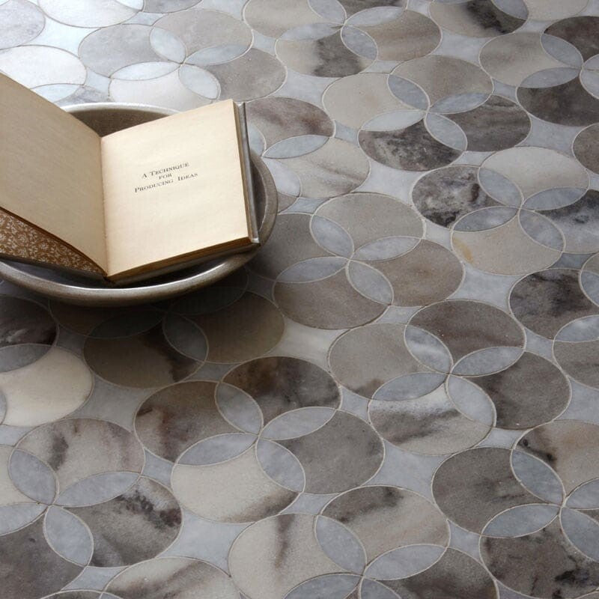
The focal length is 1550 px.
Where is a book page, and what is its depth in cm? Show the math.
Pixel: (174, 187)
Edges: (109, 275), (233, 103)
Size in the image = sqrt((233 - 109)**2 + (275 - 103)**2) = 212 px
Real size ~ 21.2 cm
Distance from the camera = focal length * real size / size in the image = 1550 * 21.2 / 212 = 155.0 cm
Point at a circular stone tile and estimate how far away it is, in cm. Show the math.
Pixel: (82, 450)
Edges: (18, 447), (142, 451)
Size in the image = sqrt((142 - 18)**2 + (451 - 447)**2) = 124 px
Real size ~ 11.5 cm
Distance from the camera = focal length * real size / size in the image = 1550 * 11.5 / 124 = 143.8 cm
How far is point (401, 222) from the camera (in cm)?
164.4
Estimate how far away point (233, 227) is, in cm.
149.1
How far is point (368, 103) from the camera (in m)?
1.782
